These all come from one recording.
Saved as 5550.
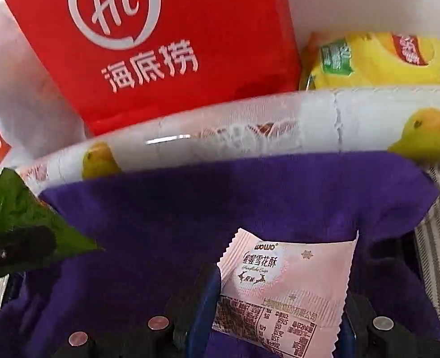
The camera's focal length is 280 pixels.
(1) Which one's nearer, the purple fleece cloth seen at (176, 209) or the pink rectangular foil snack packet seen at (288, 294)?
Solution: The pink rectangular foil snack packet.
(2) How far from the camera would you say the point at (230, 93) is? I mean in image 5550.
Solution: 21.1 cm.
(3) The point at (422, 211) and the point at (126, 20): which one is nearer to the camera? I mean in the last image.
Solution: The point at (422, 211).
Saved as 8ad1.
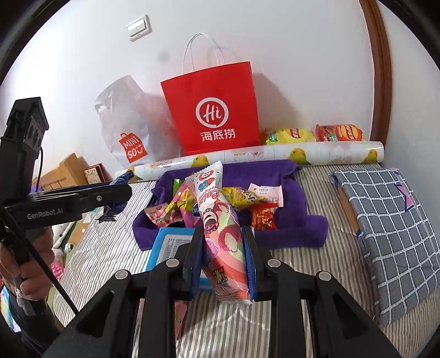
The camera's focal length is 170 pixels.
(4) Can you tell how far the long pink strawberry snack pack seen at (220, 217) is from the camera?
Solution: 11.2 cm.
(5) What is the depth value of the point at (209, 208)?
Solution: 11.9 cm.
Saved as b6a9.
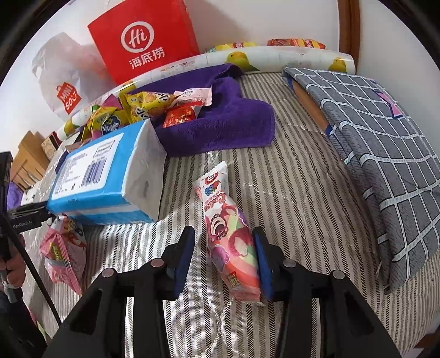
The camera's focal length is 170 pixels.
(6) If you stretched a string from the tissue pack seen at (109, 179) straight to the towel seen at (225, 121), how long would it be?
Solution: 12.0 cm.
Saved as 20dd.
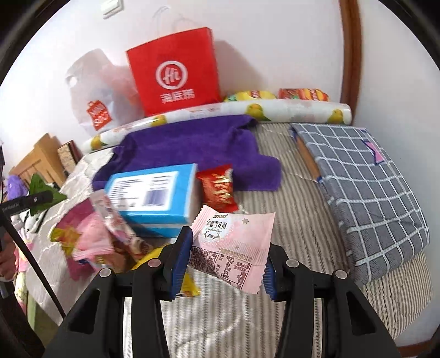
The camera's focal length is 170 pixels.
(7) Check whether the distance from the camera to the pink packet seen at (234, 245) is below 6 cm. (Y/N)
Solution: N.
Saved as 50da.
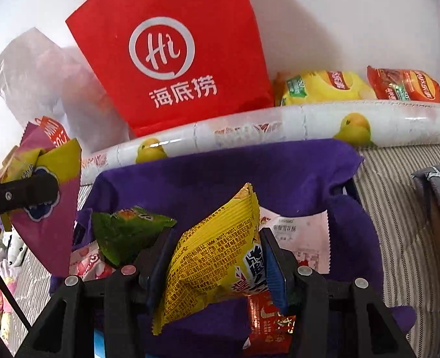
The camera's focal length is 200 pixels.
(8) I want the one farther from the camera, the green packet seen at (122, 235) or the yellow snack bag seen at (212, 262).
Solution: The green packet.
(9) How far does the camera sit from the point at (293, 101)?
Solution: 23.9 cm.
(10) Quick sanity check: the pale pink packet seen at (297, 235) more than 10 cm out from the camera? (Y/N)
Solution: Y.
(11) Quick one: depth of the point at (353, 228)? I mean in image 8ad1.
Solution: 24.2 cm.
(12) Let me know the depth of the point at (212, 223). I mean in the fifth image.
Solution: 9.4 cm.
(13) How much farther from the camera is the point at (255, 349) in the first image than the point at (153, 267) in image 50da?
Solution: 5.0 cm.
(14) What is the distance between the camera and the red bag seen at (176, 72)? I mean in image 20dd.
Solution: 35.0 cm.
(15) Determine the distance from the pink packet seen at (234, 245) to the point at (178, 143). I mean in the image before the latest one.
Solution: 33.7 cm.
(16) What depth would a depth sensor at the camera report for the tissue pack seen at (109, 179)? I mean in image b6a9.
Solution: 11.1 cm.
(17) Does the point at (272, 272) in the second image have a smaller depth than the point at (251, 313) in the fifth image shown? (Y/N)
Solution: Y.
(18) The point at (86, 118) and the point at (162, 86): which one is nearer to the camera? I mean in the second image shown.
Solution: The point at (162, 86).
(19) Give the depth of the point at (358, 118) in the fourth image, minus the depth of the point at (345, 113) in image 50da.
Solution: 26.7 cm.
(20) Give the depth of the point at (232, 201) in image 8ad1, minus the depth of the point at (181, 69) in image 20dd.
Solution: -4.8 cm.
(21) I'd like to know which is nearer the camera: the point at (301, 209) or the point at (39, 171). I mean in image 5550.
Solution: The point at (301, 209).
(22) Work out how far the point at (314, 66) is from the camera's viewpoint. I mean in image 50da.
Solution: 28.6 cm.
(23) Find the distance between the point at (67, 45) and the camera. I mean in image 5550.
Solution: 19.8 cm.
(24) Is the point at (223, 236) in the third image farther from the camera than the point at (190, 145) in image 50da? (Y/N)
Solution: N.
